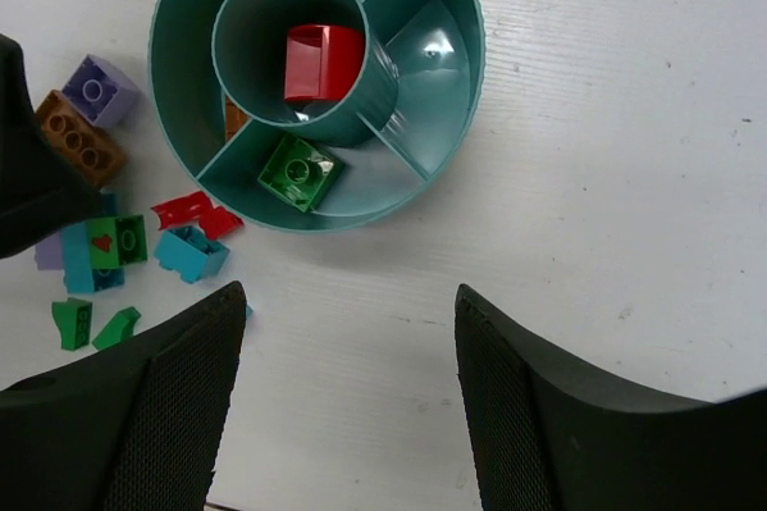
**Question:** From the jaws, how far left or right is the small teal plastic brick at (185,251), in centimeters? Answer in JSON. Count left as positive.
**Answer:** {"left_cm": 10.5}

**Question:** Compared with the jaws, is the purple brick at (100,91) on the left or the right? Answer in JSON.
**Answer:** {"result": "left"}

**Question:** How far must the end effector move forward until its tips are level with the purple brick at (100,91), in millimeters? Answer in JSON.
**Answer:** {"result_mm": 194}

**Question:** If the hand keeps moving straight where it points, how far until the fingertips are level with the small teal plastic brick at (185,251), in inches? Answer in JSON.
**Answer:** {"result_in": 4.0}

